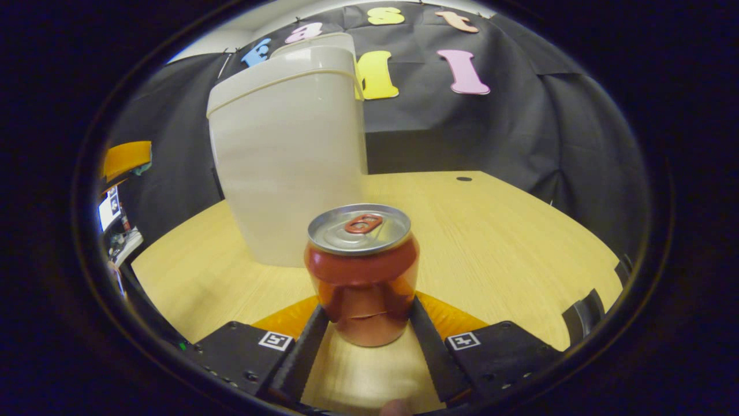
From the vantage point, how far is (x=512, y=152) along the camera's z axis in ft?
1.884

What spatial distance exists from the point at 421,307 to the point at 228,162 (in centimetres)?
24.4

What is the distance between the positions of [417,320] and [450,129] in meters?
0.746

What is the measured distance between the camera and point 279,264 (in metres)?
0.224

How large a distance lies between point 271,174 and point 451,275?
232 millimetres

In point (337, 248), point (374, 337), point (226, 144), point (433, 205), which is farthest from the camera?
point (433, 205)

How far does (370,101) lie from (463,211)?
62.5 centimetres

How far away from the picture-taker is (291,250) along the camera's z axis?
213mm

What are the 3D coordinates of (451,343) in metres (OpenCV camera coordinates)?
(0.036, 0.068, 0.059)

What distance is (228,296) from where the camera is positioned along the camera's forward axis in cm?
15.9

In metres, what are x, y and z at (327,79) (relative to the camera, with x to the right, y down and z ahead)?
(-0.042, -0.143, 0.124)

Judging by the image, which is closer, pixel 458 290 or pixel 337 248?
pixel 337 248

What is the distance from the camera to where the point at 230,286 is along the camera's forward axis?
17.7cm

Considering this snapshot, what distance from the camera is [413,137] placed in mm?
664

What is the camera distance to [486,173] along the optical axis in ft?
2.187

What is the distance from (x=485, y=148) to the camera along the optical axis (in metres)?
0.614

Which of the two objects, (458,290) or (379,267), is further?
(458,290)

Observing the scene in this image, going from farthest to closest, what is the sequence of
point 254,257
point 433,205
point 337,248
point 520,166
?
point 520,166, point 433,205, point 254,257, point 337,248

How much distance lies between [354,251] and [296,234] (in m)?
0.148

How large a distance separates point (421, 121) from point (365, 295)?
2.427 ft

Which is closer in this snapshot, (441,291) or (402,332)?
(402,332)

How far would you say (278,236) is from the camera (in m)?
0.204

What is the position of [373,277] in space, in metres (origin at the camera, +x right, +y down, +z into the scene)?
(0.001, 0.033, 0.080)
